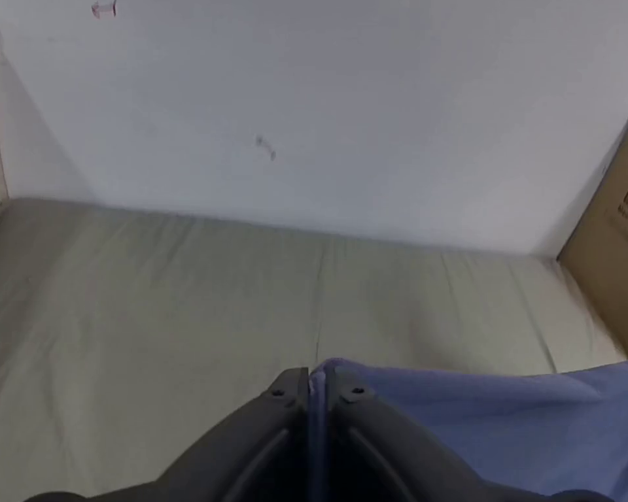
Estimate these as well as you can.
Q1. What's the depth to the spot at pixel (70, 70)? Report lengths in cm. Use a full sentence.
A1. Relative to the camera, the spot at pixel (70, 70) sits at a depth of 53.3 centimetres.

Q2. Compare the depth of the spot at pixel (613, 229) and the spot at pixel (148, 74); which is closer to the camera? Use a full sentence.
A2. Between the spot at pixel (613, 229) and the spot at pixel (148, 74), the lens is nearest to the spot at pixel (148, 74).

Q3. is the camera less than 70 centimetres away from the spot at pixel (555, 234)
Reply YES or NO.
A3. NO.

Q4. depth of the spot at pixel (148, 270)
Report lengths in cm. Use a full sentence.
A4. In this image, the depth of the spot at pixel (148, 270) is roughly 56.9 centimetres.

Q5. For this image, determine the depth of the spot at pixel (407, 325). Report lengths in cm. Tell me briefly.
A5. The depth of the spot at pixel (407, 325) is 62.0 centimetres.

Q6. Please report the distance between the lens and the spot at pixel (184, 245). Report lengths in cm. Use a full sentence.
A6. The camera sees the spot at pixel (184, 245) at a depth of 64.1 centimetres.

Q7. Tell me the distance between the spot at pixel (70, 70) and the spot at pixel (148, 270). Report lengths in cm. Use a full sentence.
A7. From the spot at pixel (70, 70) to the spot at pixel (148, 270) it is 40.1 centimetres.

